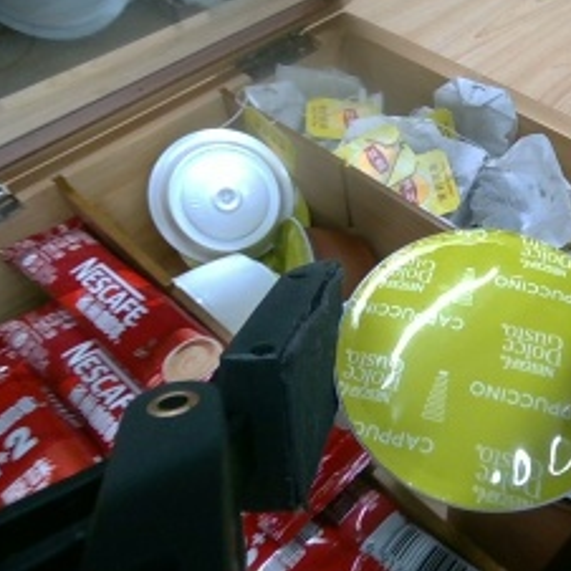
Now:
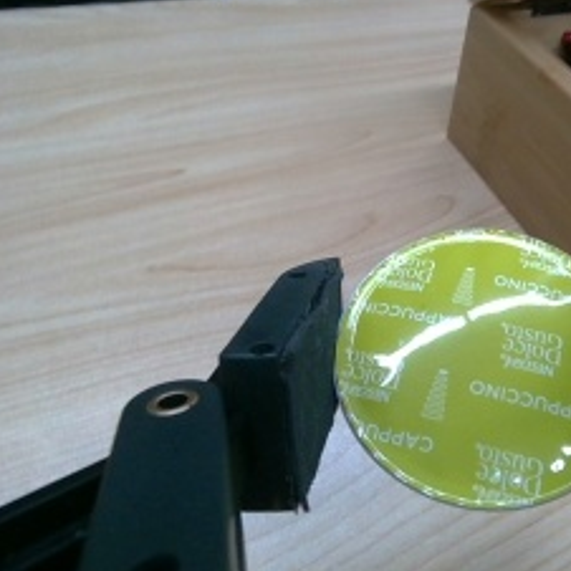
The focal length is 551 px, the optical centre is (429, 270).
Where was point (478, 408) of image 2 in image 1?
moved
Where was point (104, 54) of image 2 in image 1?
out of view
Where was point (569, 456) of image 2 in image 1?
moved
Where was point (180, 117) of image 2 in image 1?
out of view
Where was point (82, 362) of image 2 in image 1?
out of view
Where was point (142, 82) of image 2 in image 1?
out of view
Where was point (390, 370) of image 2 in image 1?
moved
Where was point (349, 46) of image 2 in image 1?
out of view
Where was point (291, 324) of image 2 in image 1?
on the gripper
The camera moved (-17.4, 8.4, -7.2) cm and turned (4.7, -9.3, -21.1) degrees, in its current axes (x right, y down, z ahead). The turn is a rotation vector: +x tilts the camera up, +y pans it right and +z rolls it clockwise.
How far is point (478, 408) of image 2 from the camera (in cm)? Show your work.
In image 1: it moved, so can't triangulate
Depth by eye ≈ 7.8 cm
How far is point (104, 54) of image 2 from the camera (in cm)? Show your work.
In image 1: out of view, so can't triangulate
Depth by eye ≈ 31.6 cm
